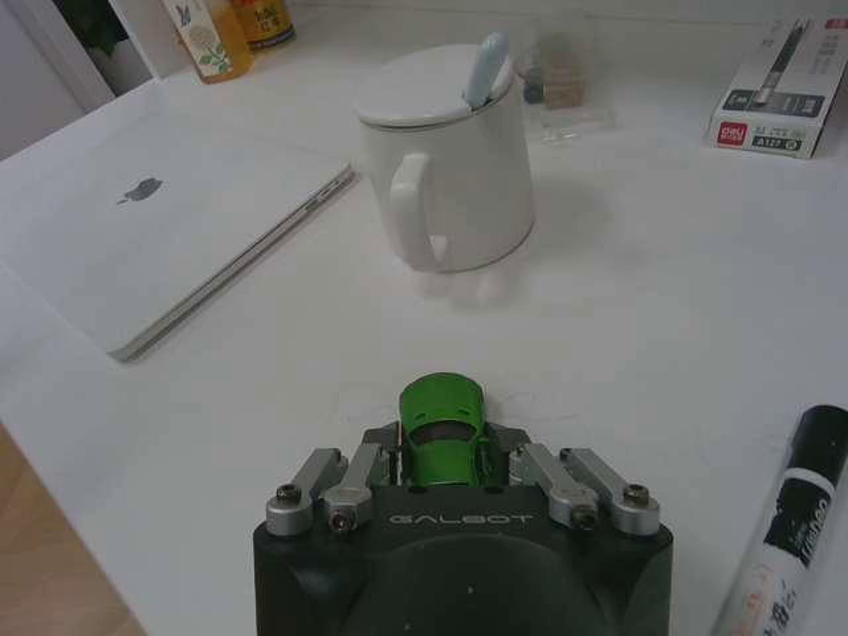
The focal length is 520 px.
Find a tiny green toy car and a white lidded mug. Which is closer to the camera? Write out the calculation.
Tiny green toy car: at (444, 429), depth ≈ 20.2 cm
White lidded mug: at (444, 159), depth ≈ 24.6 cm
Depths: 20.2 < 24.6
Closer: tiny green toy car
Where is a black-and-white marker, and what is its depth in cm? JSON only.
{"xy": [794, 518], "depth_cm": 16.8}
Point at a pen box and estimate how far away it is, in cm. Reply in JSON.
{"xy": [785, 89], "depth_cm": 31.2}
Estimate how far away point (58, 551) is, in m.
1.047
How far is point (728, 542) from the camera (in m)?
0.180
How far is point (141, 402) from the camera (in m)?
0.283
